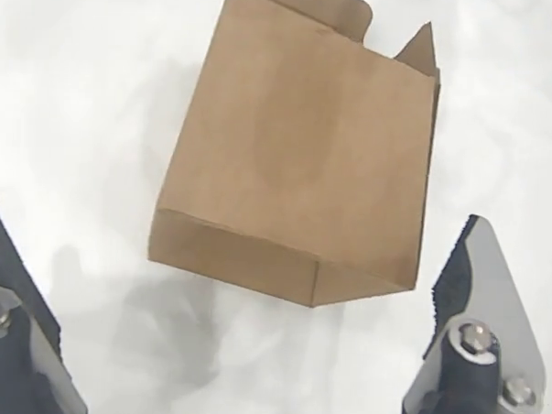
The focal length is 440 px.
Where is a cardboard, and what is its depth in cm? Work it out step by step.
Location: (295, 186)
Edge pixels: (191, 101), (427, 170)
Span in the image = √((427 - 191)² + (170 - 101)²) = 246 px
Physical span ≈ 8.0 cm
Depth = focal length × physical span / span in the image = 440 × 8.0 / 246 = 14.3 cm
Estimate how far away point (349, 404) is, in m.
0.196
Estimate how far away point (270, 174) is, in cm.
13.0
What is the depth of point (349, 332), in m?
0.207
